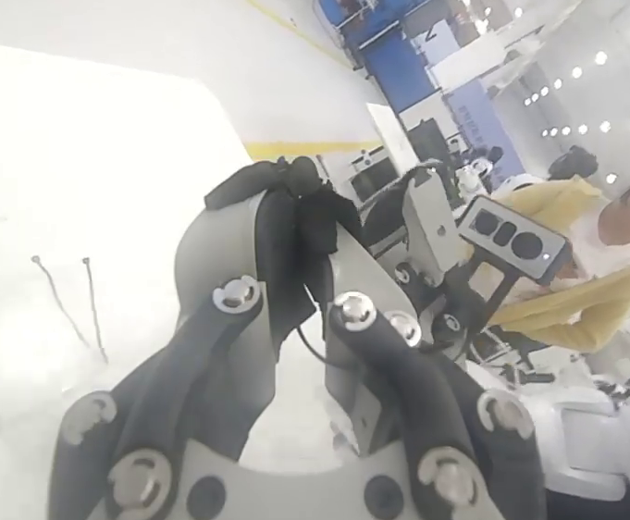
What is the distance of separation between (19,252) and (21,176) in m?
0.079

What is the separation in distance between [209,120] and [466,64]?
826.0 cm

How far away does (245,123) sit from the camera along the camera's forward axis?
92.73 inches

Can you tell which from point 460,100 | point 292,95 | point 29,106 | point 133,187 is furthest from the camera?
point 460,100

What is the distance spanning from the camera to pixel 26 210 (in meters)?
0.364

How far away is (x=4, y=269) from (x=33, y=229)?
47 mm

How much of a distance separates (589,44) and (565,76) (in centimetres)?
72.3

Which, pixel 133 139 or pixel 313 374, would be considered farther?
pixel 313 374

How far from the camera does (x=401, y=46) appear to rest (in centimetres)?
580.3

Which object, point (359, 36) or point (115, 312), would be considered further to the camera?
point (359, 36)

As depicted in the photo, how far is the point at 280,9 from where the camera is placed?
3.899 meters

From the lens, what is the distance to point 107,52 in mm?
1560

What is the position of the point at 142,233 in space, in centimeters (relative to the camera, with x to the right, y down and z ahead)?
(-19.9, -3.5, 47.1)

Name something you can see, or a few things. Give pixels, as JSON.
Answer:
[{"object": "crumpled black strip", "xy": [290, 181]}]

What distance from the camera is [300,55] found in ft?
12.575

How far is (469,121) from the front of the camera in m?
7.735

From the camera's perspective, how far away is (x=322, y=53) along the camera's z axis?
4.579 m

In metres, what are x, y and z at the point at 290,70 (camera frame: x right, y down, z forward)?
(-0.213, -1.695, 3.430)
